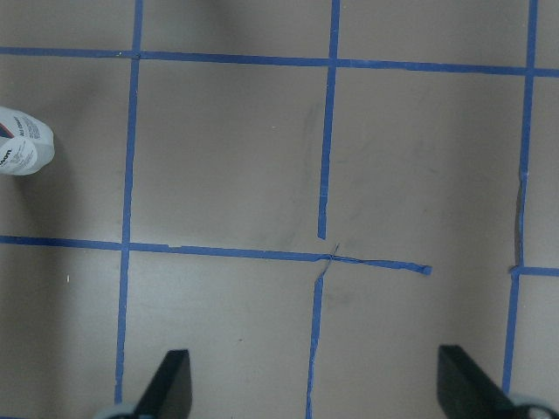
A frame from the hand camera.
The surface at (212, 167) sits 0.500 metres from the camera.
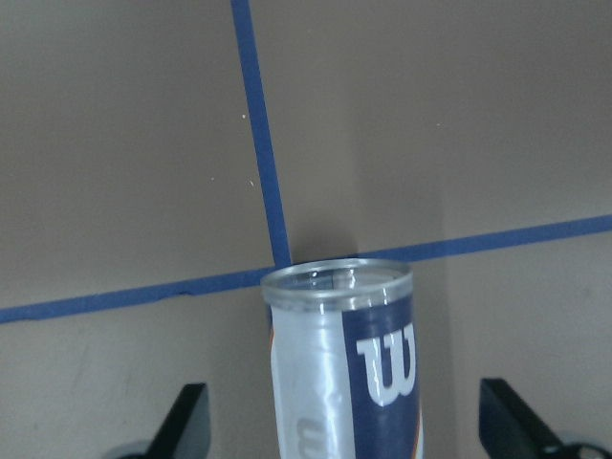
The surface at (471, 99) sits 0.254 metres from the camera.
